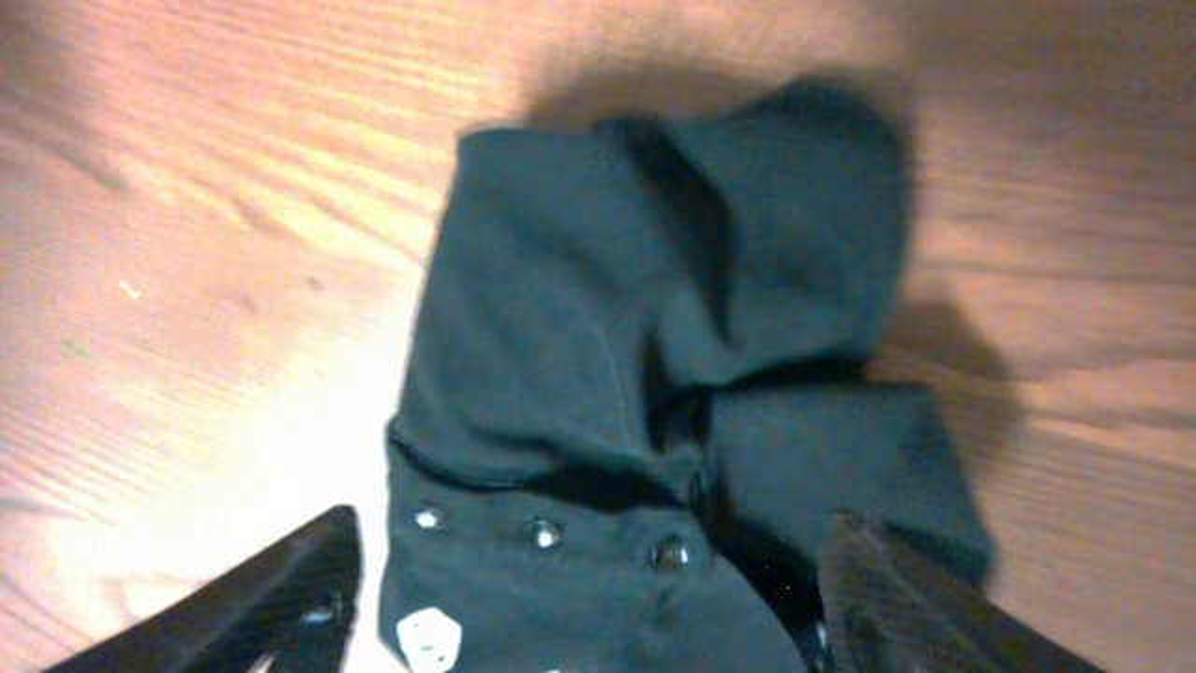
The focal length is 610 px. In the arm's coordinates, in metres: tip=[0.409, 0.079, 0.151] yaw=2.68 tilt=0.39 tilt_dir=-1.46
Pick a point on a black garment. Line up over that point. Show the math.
Black garment: at (641, 408)
Spot straight below the gripper: (662, 413)
Offset right in the picture ≈ -0.006 m
Offset up in the picture ≈ 0.003 m
Picture right, in the arm's axes = (cos(yaw), sin(yaw)) = (cos(2.68), sin(2.68)) = (-0.895, 0.445)
Picture up, in the arm's axes = (-sin(yaw), cos(yaw)) = (-0.445, -0.895)
Move = offset right × picture right + offset up × picture up = -0.006 × (-0.895, 0.445) + 0.003 × (-0.445, -0.895) = (0.004, -0.005) m
Target = tip + move = (0.409, 0.079) + (0.004, -0.005) = (0.413, 0.074) m
Length of the move = √(0.004² + (-0.005)²) = 0.006 m
Already lined up (within 0.02 m)? 0.006 < 0.02, so yes
